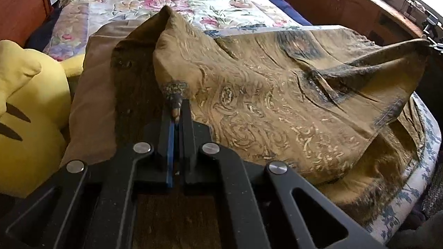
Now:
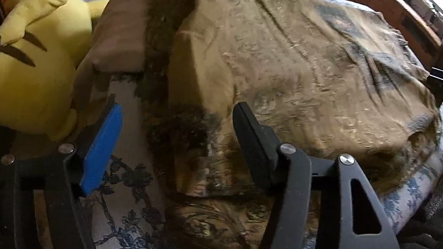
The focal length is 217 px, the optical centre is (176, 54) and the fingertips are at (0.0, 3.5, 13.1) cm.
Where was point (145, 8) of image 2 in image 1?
[112, 100]
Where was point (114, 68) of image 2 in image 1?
[90, 162]
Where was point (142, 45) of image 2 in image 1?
[113, 144]
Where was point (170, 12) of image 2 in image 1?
[136, 101]
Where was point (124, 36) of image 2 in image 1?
[95, 137]
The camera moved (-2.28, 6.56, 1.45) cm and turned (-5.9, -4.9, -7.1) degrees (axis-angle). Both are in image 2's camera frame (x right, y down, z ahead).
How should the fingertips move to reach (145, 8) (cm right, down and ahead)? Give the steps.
Match in image 1: (112, 100)
Lens distortion: small
Without the rotation = (112, 100) rotated by (5.9, 4.9, 7.1) degrees = (129, 70)
Shift in y = 70 - 8 = 62 px
Pixels from centre = 70 - 54 = 16 px
Depth = (focal length * move down - pixels from centre * move ahead) / shift = (217 * 6.56 - 16 * 1.45) / 62 = (1423.52 - 23.2) / 62 = 1400.32 / 62 = 22.6 cm
Right of the camera = (x - centre x) * depth / focal length = (145 - 176) * 22.6 / 217 = -3.2 cm
Down from the camera = (y - centre y) * depth / focal length = (8 - 54) * 22.6 / 217 = -4.8 cm
Offset = (right, down, depth) - fingertips = (-3.2, -4.8, 22.6) - (0.0, 3.5, 13.1) = (-3.2, -8.3, 9.5) cm
Between the fingers? no
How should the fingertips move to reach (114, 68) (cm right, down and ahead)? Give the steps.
Match in image 1: (90, 162)
Lens distortion: too large to triangulate
Estimated depth ≈ 17.3 cm
Right of the camera ≈ -5.1 cm
Down from the camera ≈ 1.2 cm
Offset = (right, down, depth) - fingertips = (-5.1, 1.2, 17.3) - (0.0, 3.5, 13.1) = (-5.1, -2.3, 4.2) cm
Between the fingers? no
